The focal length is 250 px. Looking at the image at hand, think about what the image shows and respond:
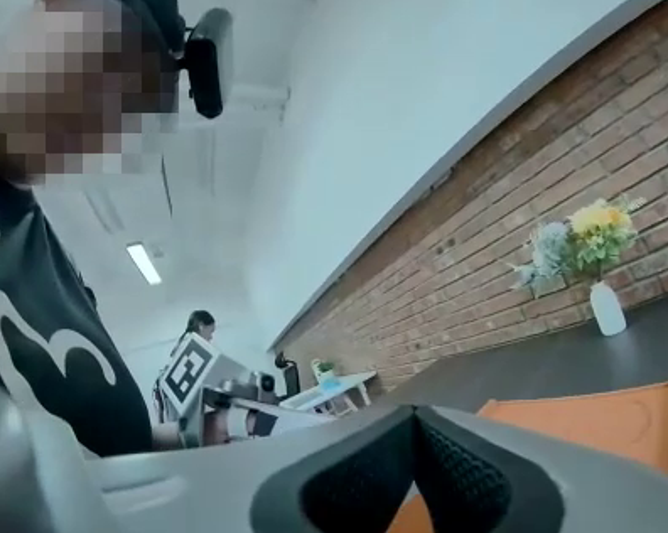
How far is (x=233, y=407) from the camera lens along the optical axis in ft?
0.69

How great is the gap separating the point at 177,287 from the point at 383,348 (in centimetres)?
360.2

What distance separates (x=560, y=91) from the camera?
444 mm

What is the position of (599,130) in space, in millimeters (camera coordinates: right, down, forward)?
(634, -380, 380)

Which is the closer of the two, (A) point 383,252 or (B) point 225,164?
(A) point 383,252

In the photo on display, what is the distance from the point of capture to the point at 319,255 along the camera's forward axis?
1.64 metres

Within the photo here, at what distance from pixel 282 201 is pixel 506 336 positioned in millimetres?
1871

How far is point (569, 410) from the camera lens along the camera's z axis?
165 mm

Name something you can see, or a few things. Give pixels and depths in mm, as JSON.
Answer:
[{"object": "vase", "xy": [604, 307], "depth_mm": 343}, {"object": "box", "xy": [618, 425], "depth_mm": 102}]

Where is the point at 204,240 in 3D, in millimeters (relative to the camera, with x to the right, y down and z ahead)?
(-1930, -396, 3863)

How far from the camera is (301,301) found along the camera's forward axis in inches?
83.99

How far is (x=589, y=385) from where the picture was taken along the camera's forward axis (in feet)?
0.82

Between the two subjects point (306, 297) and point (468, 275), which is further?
point (306, 297)

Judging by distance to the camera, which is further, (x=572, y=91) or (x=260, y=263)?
(x=260, y=263)

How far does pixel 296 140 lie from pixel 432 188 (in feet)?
3.77

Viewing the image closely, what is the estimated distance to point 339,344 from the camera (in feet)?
6.51

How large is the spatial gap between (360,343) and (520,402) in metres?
1.50

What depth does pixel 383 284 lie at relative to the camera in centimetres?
132.3
